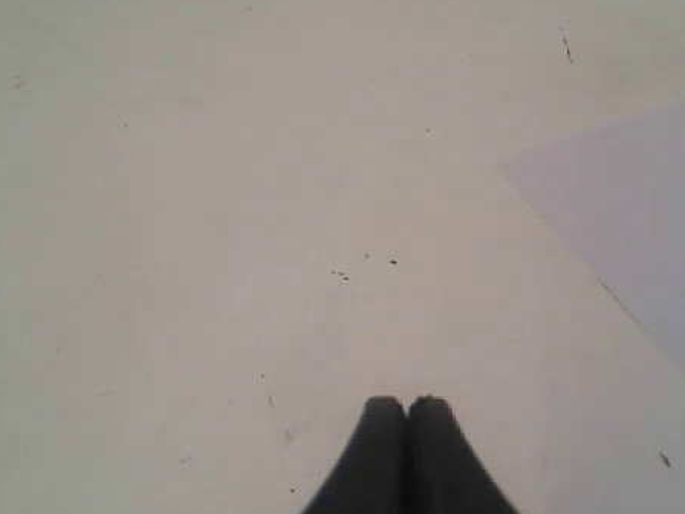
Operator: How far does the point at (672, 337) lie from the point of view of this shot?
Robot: Around 29 centimetres.
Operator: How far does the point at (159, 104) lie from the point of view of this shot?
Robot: Around 43 centimetres.
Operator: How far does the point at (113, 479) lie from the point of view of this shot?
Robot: Around 26 centimetres.
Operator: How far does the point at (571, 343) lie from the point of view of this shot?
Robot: Around 29 centimetres.
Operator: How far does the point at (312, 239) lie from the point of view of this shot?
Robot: Around 34 centimetres.
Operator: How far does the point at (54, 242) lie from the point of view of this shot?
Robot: Around 35 centimetres.
